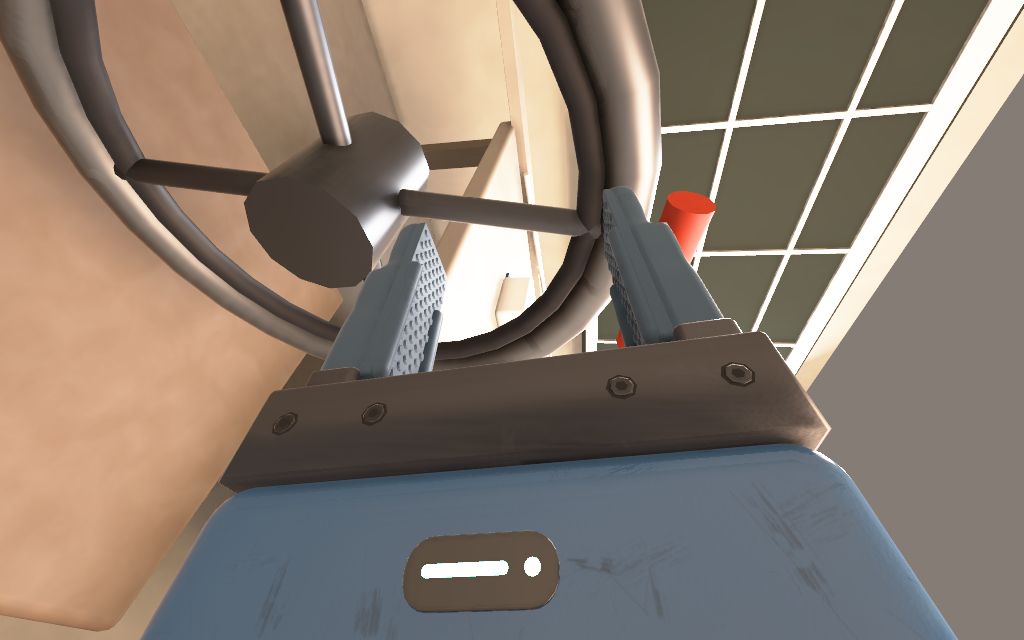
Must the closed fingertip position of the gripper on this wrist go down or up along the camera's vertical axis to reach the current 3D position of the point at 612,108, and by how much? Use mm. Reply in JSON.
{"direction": "up", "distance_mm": 64}

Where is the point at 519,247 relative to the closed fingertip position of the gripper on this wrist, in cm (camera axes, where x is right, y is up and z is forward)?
(2.5, 23.0, 121.9)

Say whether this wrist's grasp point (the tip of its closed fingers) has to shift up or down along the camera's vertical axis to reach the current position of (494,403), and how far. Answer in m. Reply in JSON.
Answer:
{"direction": "down", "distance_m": 0.047}

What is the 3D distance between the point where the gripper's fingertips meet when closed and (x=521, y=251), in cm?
128.1

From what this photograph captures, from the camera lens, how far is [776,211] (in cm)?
190.1

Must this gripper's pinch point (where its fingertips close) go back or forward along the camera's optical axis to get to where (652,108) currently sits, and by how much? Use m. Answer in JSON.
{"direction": "forward", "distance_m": 0.022}

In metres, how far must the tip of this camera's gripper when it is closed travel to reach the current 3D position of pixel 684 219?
0.070

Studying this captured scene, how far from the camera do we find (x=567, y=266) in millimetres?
246

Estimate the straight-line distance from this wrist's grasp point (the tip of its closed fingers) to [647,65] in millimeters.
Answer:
95

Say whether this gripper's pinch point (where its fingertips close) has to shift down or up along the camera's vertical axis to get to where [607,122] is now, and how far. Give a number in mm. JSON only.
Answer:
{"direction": "up", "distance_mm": 61}

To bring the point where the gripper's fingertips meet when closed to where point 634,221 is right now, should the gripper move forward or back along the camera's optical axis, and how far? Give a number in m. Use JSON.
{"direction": "back", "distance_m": 0.035}

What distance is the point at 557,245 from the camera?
2.401 meters

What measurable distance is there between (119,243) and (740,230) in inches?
91.17

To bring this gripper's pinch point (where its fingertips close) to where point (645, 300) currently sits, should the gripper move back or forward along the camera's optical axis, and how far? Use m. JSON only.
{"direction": "back", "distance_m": 0.060}

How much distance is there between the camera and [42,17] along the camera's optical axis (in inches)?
7.32

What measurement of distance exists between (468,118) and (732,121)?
1235mm

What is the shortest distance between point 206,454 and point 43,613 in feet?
0.473

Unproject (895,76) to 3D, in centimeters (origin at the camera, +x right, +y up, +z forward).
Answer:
(149.2, 94.7, 146.9)

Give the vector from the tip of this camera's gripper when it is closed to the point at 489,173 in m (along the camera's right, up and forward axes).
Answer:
(-0.061, 0.352, 0.841)

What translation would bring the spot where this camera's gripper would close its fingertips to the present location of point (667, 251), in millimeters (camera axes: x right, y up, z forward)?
(39, -14, -49)
